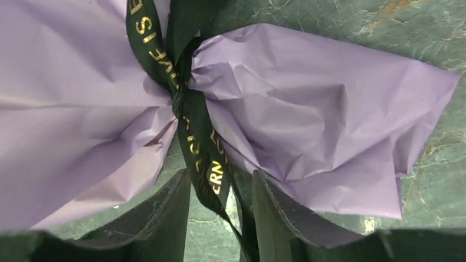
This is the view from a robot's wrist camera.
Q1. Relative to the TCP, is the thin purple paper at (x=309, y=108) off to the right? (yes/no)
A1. yes

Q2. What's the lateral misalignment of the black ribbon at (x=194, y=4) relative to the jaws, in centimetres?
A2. left by 1.4

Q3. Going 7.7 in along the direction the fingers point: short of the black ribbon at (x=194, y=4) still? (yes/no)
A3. no

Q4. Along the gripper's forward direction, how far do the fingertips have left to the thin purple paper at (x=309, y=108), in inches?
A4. 1.6

